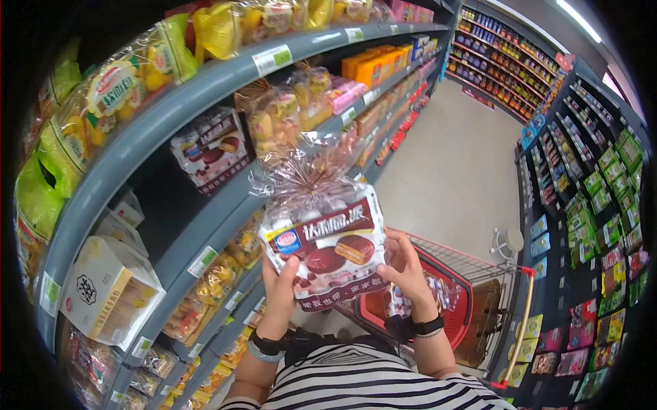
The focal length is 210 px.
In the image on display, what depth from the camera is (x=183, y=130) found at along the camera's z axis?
0.32 meters

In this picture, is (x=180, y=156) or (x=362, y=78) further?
(x=362, y=78)

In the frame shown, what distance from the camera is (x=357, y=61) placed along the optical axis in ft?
2.14

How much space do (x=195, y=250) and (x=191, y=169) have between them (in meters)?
0.17

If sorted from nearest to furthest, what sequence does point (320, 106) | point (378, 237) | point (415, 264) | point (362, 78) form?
point (378, 237), point (415, 264), point (320, 106), point (362, 78)

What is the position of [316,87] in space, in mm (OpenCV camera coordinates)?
(-50, -308, 491)

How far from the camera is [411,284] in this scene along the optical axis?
303 mm

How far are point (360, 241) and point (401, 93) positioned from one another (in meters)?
1.21

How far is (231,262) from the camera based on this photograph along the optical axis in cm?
51.6

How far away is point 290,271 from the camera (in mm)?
272

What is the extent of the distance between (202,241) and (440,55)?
8.235ft

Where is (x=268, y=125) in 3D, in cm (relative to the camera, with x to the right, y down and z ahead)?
(-14.5, -17.3, 41.8)

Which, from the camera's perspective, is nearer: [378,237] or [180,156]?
[378,237]

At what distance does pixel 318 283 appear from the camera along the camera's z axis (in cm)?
28.9

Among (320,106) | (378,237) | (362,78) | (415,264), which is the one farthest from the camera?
(362,78)

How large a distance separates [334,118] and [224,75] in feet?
1.37

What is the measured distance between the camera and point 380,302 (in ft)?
2.22

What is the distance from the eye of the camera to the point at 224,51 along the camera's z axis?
0.22m

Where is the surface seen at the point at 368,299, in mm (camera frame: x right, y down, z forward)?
(122, 349, 718)

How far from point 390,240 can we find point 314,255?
0.448 ft

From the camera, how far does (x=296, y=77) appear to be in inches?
18.24

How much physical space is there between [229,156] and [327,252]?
33.0 cm

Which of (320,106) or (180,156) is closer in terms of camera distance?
(180,156)
